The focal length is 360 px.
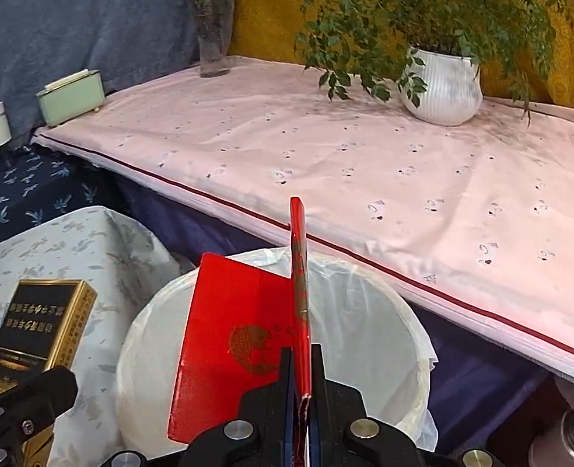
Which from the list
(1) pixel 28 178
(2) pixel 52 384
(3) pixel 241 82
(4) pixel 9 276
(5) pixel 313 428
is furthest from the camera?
(3) pixel 241 82

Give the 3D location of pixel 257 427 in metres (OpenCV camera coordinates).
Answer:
(-0.007, 0.044, 0.074)

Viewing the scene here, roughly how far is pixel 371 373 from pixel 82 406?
0.280 meters

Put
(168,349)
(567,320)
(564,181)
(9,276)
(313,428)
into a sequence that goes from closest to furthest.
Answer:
(313,428), (567,320), (168,349), (9,276), (564,181)

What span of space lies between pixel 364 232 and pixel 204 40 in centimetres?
99.2

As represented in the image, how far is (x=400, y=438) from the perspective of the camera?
0.068 metres

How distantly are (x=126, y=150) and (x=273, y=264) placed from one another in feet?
1.220

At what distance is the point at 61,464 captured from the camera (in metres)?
0.194

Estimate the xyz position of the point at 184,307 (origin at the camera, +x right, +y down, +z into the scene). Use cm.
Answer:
(-10.0, 7.1, 33.9)

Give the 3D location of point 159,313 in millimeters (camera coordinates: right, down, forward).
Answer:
(-118, 71, 312)

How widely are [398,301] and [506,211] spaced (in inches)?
7.99

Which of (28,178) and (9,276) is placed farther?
(28,178)

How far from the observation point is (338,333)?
38.2 centimetres

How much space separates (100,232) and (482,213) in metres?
0.488

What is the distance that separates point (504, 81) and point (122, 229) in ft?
2.804

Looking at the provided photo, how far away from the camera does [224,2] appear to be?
983 millimetres

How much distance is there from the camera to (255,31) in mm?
1095

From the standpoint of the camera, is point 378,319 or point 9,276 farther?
point 9,276

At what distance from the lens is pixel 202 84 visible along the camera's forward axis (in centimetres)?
99.2

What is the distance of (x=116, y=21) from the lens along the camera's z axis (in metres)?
0.931

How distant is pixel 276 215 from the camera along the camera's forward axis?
389mm

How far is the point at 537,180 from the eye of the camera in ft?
1.441

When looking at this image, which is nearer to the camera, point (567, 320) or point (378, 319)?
point (567, 320)
